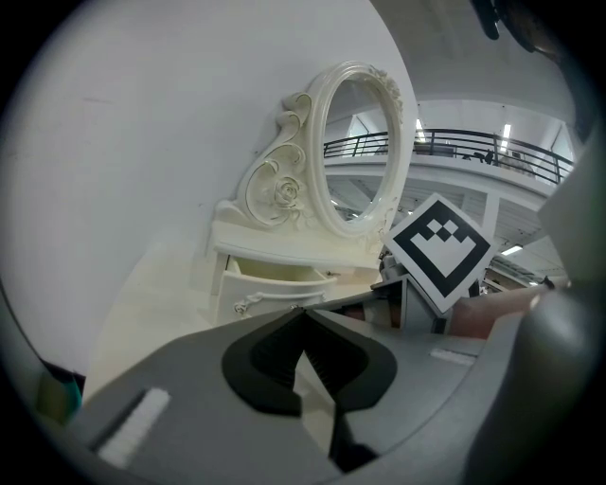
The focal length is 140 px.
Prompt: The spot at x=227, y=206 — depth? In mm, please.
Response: 250mm

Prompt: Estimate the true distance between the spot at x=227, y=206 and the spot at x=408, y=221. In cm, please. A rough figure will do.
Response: 28cm

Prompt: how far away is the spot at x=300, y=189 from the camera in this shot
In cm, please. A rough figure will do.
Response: 33cm

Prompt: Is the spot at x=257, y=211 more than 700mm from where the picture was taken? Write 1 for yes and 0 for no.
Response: 0

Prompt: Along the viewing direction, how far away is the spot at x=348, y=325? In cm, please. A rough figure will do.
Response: 8cm

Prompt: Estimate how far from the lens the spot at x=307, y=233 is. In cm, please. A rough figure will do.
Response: 39cm

